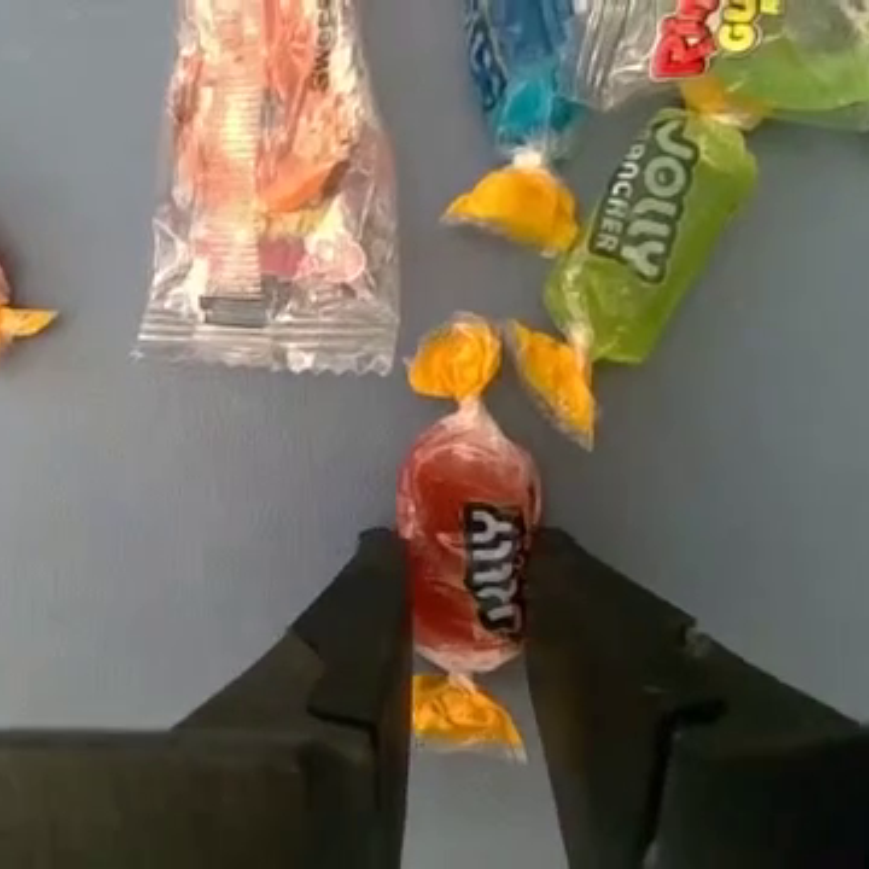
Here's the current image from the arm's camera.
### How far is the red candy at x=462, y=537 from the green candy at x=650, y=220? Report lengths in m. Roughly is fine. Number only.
0.05

